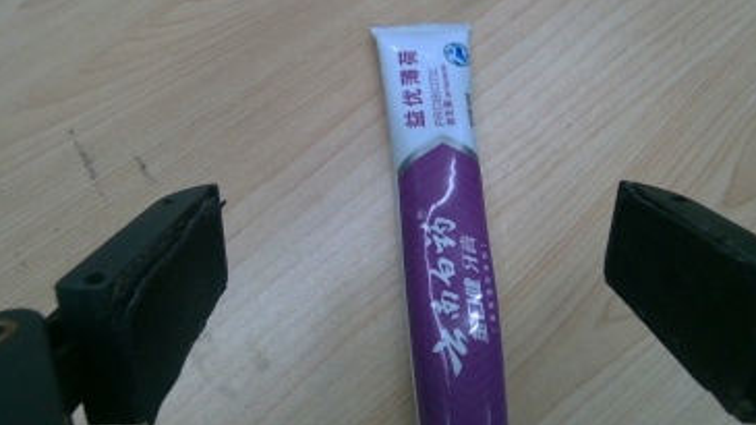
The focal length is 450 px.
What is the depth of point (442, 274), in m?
0.162
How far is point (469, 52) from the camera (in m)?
0.202
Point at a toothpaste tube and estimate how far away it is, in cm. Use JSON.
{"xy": [421, 48], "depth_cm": 19.8}
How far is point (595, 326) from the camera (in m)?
0.173
